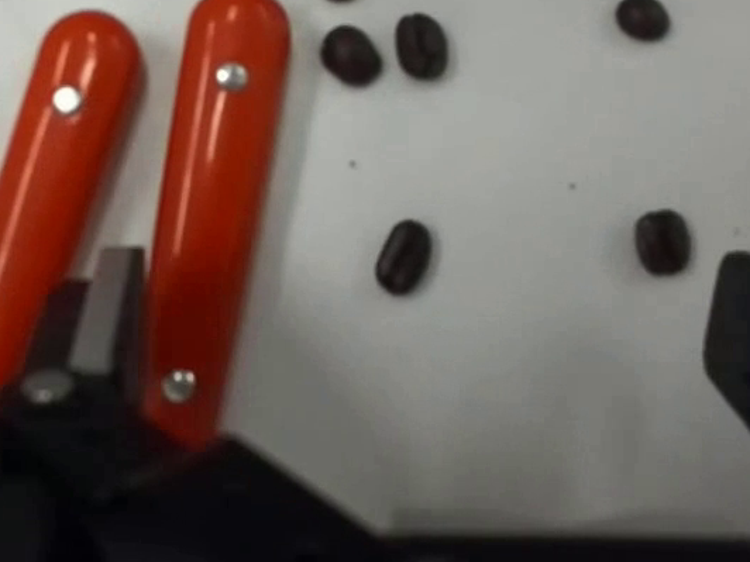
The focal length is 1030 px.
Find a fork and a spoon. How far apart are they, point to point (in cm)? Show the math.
Fork: pixel (217, 199), depth ~ 16.6 cm
Spoon: pixel (41, 213), depth ~ 16.7 cm
Difference across the image ~ 2.9 cm
Depth difference = 16.7 - 16.6 = 0.1 cm
Straight-line distance = sqrt(difference across the image**2 + depth difference**2) = sqrt(2.9**2 + 0.1**2) = 2.9 cm
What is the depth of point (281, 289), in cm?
17.2
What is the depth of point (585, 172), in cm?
17.0
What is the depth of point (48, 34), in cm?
17.1
